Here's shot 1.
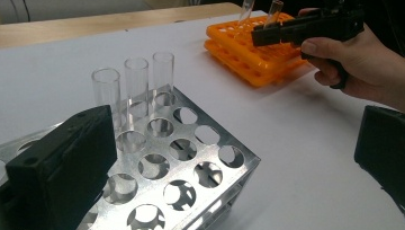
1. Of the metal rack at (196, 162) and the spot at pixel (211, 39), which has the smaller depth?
the metal rack at (196, 162)
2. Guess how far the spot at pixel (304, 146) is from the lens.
about 30.1cm
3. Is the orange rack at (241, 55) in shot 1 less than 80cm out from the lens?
yes
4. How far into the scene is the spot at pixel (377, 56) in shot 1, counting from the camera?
about 29.0cm
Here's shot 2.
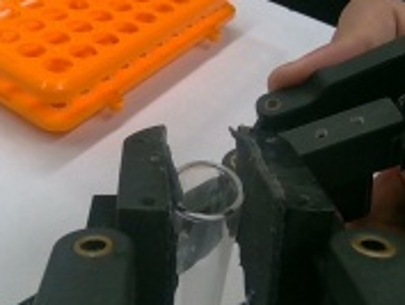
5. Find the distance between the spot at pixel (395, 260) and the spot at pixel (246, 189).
about 3.6cm
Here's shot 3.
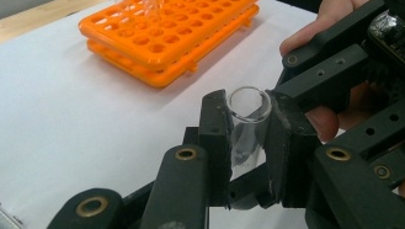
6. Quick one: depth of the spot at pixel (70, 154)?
about 24.6cm
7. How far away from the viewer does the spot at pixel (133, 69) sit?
about 29.9cm
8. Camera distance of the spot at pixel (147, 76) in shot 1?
about 16.0cm
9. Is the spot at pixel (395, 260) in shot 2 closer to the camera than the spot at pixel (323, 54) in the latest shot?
yes
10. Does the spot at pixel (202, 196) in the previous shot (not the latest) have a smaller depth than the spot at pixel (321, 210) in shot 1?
yes
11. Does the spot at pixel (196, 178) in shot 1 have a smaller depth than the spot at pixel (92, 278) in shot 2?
no
